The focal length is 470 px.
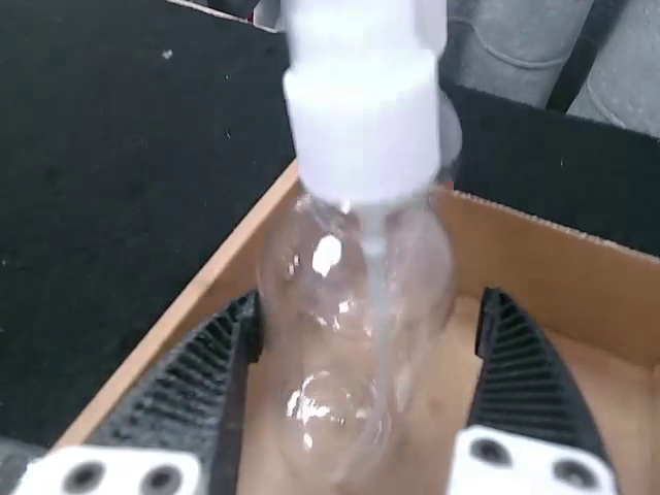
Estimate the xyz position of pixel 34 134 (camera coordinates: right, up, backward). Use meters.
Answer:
(-0.156, 0.057, -0.253)

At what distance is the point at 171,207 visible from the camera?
0.22m

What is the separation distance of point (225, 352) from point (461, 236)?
10.4 cm

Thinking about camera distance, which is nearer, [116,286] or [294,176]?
[294,176]

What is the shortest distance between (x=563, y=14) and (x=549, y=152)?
0.21 m

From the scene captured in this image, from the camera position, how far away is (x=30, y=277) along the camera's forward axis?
7.70 inches

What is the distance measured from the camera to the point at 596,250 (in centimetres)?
15.8

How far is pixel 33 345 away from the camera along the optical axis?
17.6 cm

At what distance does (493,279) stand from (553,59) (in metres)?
0.32

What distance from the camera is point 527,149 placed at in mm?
247

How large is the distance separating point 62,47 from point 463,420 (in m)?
0.33

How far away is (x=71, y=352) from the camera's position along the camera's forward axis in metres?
0.17

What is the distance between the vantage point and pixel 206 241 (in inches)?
8.17

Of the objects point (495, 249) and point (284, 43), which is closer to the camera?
point (495, 249)

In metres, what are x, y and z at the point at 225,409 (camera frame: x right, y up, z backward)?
(-0.019, -0.032, -0.090)

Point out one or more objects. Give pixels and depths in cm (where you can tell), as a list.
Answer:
- spray-topped bottle (351, 248)
- cardboard box (546, 273): 16.9 cm

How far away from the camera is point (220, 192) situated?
227 mm

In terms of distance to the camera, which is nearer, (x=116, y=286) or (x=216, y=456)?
(x=216, y=456)
